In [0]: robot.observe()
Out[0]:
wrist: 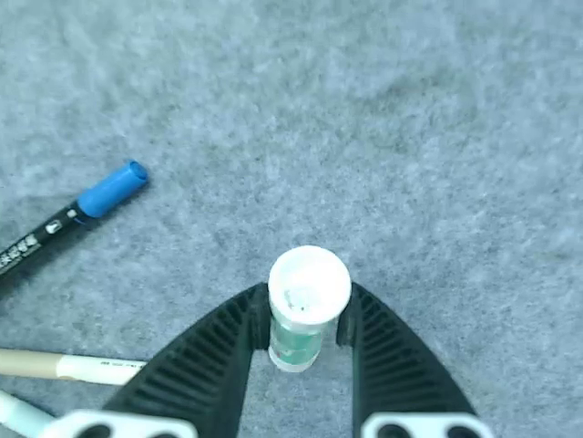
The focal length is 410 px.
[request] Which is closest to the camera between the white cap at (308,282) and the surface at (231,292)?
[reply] the white cap at (308,282)
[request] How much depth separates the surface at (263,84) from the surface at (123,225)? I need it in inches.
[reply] 0.8 in
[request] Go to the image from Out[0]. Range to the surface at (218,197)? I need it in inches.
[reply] 6.0 in
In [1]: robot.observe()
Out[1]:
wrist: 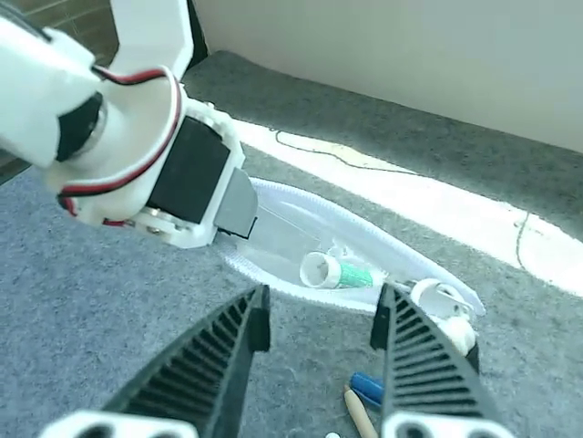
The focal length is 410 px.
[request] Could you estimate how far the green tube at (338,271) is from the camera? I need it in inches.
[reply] 7.7 in
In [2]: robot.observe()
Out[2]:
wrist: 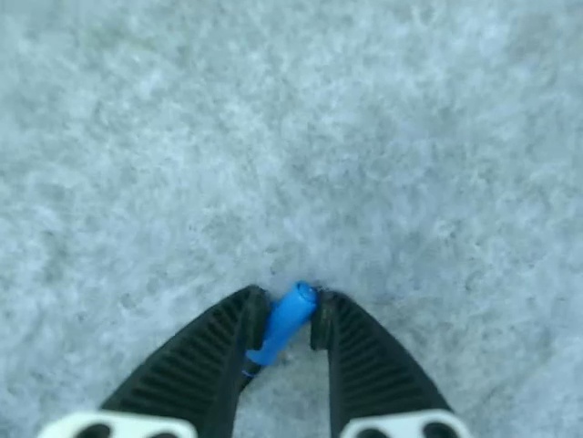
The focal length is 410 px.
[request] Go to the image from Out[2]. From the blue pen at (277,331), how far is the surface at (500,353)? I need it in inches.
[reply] 2.9 in
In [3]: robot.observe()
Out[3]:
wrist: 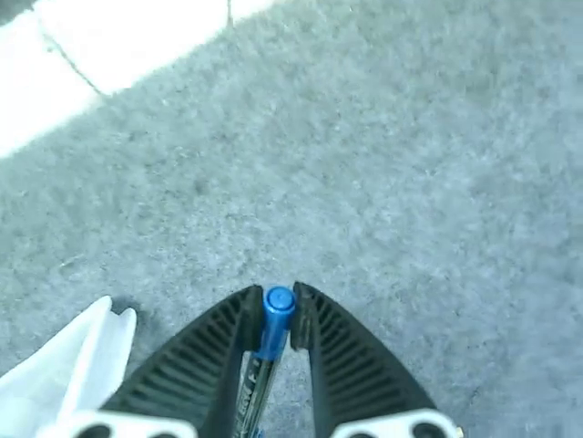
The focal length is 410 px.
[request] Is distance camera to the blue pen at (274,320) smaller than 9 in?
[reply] yes
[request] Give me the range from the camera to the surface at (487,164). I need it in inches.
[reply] 7.7 in
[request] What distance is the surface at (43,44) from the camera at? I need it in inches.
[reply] 8.4 in
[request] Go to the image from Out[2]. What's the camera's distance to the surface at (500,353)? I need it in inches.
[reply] 5.1 in
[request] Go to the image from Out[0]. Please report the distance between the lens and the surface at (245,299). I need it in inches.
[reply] 4.7 in
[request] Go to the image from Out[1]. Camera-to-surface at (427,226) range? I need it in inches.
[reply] 15.8 in
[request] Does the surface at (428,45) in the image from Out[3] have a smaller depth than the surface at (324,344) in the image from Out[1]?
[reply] yes
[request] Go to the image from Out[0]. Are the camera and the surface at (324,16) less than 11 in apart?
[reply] yes
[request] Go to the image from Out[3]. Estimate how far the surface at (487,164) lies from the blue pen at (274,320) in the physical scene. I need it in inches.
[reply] 5.2 in
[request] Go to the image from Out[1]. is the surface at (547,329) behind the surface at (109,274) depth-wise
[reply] no
